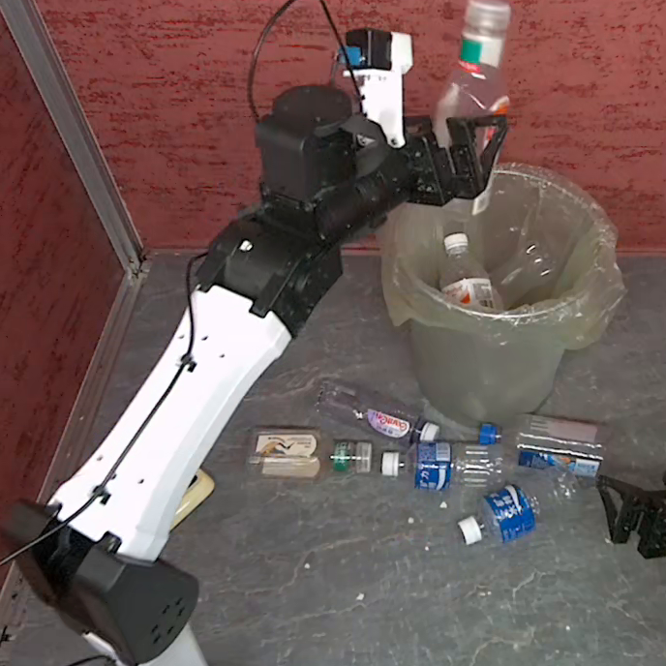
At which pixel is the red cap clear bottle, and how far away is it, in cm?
(527, 263), 97.2 cm
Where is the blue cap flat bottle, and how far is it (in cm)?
(574, 444), 99.6 cm
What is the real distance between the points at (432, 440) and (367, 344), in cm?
22.3
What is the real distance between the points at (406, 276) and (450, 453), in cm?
25.4
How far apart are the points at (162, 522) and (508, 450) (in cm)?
57.0
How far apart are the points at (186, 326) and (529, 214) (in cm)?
59.7
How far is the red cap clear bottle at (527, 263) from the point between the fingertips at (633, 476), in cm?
31.9
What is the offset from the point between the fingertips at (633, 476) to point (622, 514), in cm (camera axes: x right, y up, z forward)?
-3.7, -1.9, -9.3
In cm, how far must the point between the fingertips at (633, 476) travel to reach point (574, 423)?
16.7
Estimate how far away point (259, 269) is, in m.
0.50
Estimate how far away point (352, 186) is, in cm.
55.6
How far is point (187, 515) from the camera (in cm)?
92.5
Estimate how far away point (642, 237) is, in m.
1.24
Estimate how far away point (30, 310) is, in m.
0.98
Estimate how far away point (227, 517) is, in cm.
93.7
